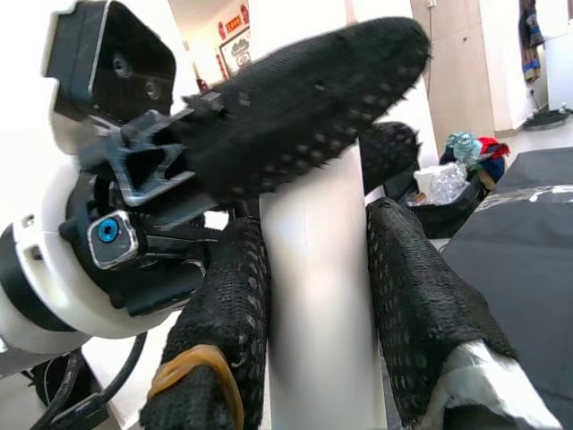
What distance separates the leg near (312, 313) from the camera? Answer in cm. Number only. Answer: 7.6
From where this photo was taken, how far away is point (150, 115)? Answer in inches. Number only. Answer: 3.2
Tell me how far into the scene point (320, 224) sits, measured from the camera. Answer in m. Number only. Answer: 0.079
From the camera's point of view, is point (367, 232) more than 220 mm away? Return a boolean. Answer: false
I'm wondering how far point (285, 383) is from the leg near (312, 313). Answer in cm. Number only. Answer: 1.8
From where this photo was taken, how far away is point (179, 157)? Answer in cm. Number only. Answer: 8.0
